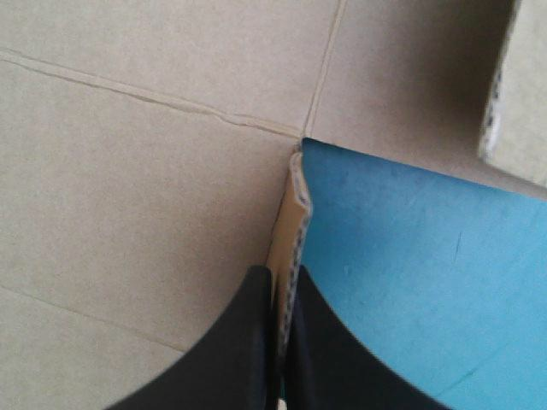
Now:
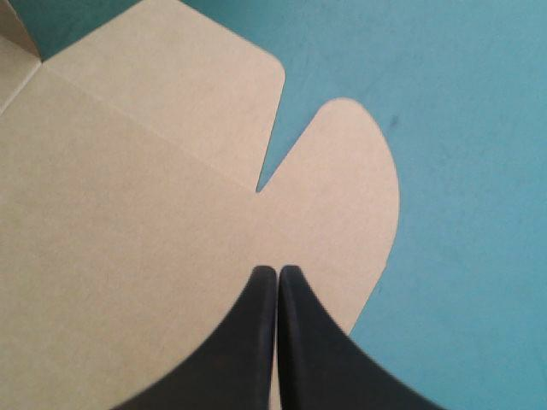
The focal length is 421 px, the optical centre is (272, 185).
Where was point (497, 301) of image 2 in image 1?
out of view
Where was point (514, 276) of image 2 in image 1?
out of view
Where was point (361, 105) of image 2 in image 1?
out of view
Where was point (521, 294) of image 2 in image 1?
out of view
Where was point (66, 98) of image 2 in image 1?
[116, 201]
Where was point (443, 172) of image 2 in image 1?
out of view
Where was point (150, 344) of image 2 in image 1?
out of view
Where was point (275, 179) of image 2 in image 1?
out of view
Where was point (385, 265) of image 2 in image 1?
out of view
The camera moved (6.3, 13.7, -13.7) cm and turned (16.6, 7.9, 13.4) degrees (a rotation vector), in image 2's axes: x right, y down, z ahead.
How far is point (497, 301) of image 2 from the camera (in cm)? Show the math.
Same point in image 1: out of view, so can't triangulate
Depth by eye ≈ 28.6 cm
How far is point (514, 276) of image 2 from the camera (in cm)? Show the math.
Same point in image 1: out of view, so can't triangulate
Depth by eye ≈ 29.1 cm
